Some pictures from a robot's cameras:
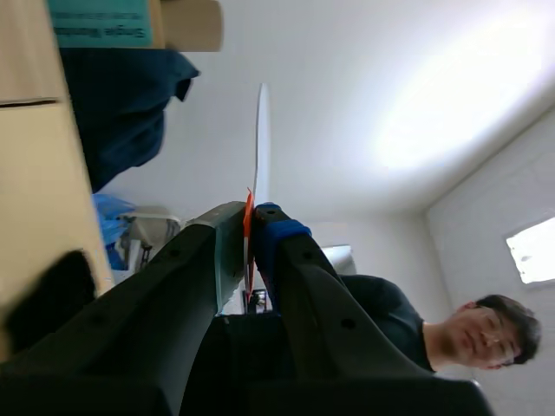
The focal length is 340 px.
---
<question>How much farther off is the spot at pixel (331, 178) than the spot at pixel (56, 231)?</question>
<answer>1.76 m</answer>
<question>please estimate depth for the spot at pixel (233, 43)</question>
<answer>1.06 m</answer>
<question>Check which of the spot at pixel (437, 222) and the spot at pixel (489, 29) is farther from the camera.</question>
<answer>the spot at pixel (437, 222)</answer>
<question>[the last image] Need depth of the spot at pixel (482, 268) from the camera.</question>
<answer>2.06 m</answer>
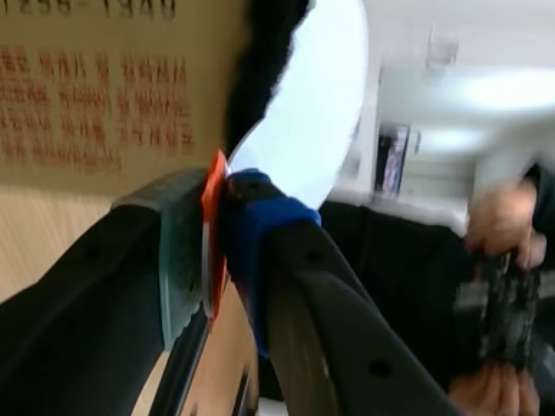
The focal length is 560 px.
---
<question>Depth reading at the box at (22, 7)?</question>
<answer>0.13 m</answer>
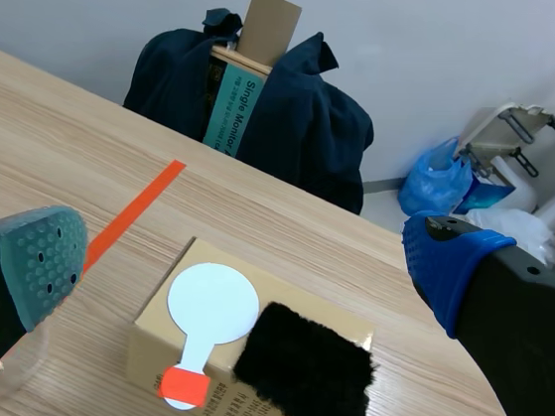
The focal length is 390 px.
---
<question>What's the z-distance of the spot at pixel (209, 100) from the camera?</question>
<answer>0.63 m</answer>
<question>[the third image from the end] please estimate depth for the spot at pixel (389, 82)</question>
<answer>1.29 m</answer>
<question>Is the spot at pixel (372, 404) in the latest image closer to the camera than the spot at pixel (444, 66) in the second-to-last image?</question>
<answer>yes</answer>
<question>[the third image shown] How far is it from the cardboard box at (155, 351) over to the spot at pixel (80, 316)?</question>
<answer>0.13 m</answer>
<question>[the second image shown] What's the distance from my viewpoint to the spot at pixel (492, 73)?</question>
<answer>2.29 m</answer>
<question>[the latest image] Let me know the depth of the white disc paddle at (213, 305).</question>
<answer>0.29 m</answer>
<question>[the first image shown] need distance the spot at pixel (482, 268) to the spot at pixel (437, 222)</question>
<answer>0.48 m</answer>
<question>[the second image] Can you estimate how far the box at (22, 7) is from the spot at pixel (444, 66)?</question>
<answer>2.42 m</answer>
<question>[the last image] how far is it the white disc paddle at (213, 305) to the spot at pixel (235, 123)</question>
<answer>0.40 m</answer>
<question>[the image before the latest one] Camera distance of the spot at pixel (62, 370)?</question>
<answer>0.07 m</answer>
